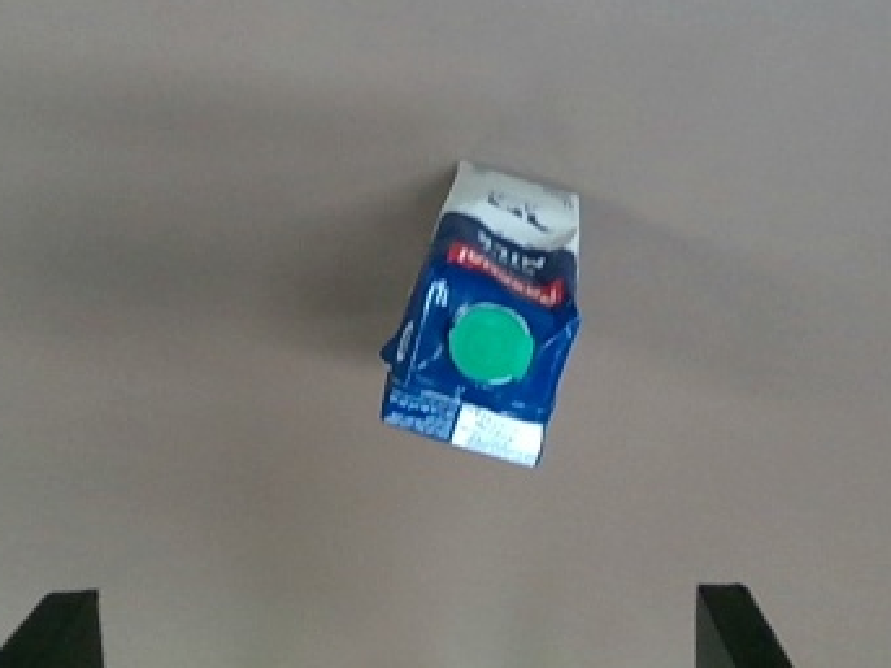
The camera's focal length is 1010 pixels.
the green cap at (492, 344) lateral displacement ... Right by 2.4 centimeters.
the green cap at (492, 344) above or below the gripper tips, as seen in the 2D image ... Above.
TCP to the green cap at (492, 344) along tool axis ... 25.1 centimeters.
